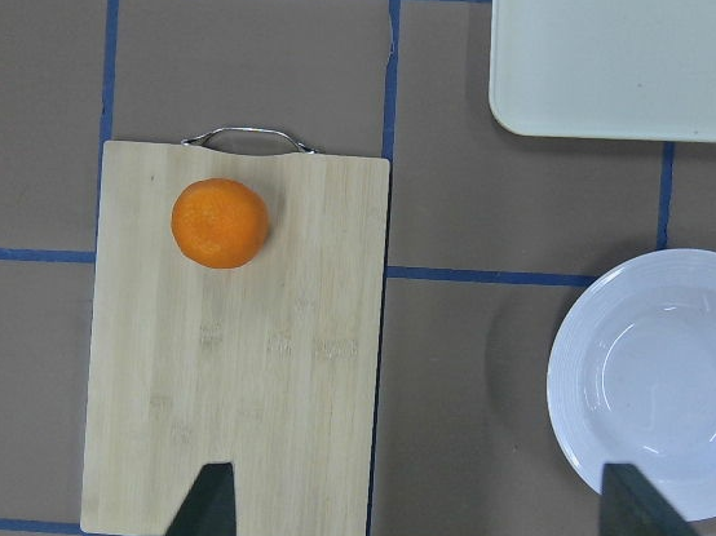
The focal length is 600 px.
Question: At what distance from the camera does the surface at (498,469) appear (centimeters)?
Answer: I'd say 52.4cm.

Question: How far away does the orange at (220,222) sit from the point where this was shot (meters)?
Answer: It's roughly 0.441m from the lens.

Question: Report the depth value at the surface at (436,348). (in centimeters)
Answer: Close to 52.4cm.

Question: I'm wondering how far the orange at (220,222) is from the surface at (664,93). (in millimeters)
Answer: Looks like 393mm.

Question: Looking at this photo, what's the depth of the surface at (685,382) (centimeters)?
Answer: Somewhere near 52.0cm.

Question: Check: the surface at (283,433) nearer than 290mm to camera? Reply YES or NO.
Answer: NO

